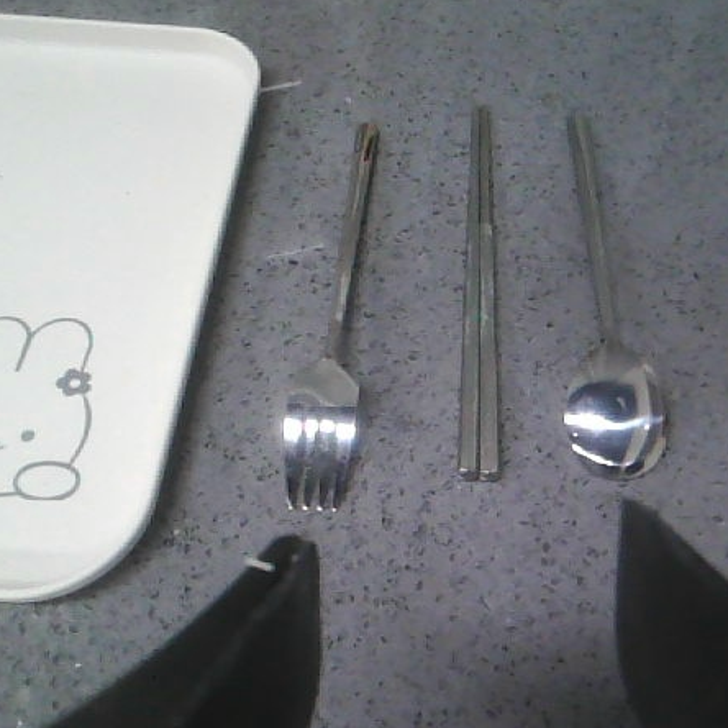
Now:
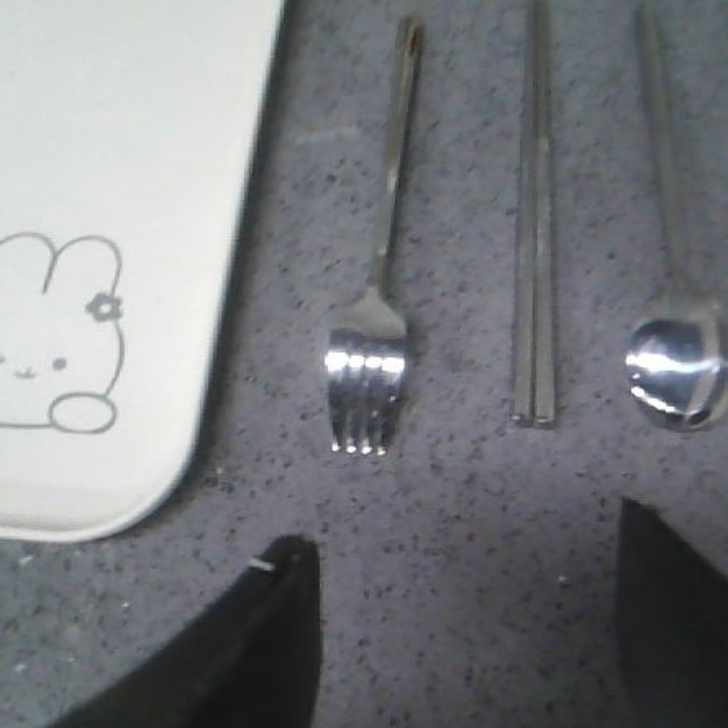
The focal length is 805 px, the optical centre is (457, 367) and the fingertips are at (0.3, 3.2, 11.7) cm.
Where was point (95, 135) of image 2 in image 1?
[74, 230]
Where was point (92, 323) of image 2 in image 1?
[62, 397]
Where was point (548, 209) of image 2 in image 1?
[491, 284]
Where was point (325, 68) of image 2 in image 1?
[289, 168]
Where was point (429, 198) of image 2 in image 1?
[383, 278]
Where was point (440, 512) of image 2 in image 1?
[390, 563]
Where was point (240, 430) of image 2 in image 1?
[198, 493]
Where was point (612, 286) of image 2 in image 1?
[550, 351]
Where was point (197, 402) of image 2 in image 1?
[158, 465]
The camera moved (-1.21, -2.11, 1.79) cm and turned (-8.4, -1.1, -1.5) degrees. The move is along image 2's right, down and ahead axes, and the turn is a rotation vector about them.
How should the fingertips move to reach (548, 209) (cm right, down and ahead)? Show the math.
Same point in image 1: (491, 284)
Lens distortion: small
Without the rotation = (491, 284) rotated by (8.4, 1.1, 1.5) degrees = (511, 163)
Parallax in y = 163 − 209 = -46 px
Pixels from centre = 163 − 367 = -204 px
Depth = (focal length × move down − pixels from centre × move ahead) / parallax = (805 × (-2.11) − (-204) × 1.79) / (-46) = (-1698.55 − (-365.16)) / (-46) = -1333.39 / (-46) = 29.0 cm
Right of the camera = (x − centre x) × depth / focal length = (548 − 457) × 29.0 / 805 = 3.3 cm
Down from the camera = (y − centre y) × depth / focal length = (209 − 367) × 29.0 / 805 = -5.7 cm
Offset = (right, down, depth) − fingertips = (3.3, -5.7, 29.0) − (0.3, 3.2, 11.7) = (3.0, -8.9, 17.3) cm
Between the fingers? no
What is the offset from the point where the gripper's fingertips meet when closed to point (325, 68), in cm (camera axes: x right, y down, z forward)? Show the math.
Same point in image 1: (289, 168)
Lens distortion: small
Without the rotation = (289, 168) rotated by (8.4, 1.1, 1.5) degrees = (304, 34)
Parallax in y = 34 − 68 = -34 px
Pixels from centre = 34 − 367 = -333 px
Depth = (focal length × move down − pixels from centre × move ahead) / parallax = (805 × (-2.11) − (-333) × 1.79) / (-34) = (-1698.55 − (-596.07)) / (-34) = -1102.48 / (-34) = 32.4 cm
Right of the camera = (x − centre x) × depth / focal length = (325 − 457) × 32.4 / 805 = -5.3 cm
Down from the camera = (y − centre y) × depth / focal length = (68 − 367) × 32.4 / 805 = -12.0 cm
Offset = (right, down, depth) − fingertips = (-5.3, -12.0, 32.4) − (0.3, 3.2, 11.7) = (-5.6, -15.2, 20.7) cm
Between the fingers? no
